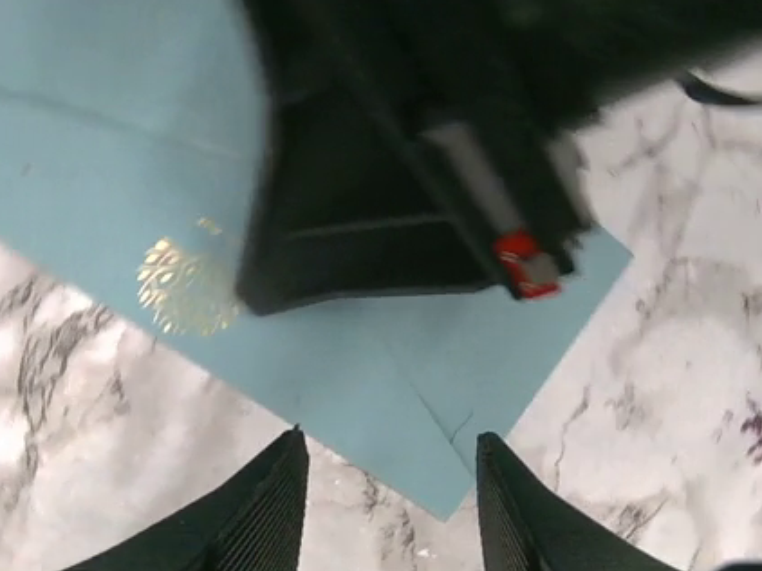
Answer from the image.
The envelope closer than 100 mm to the fingertips? True or false?
false

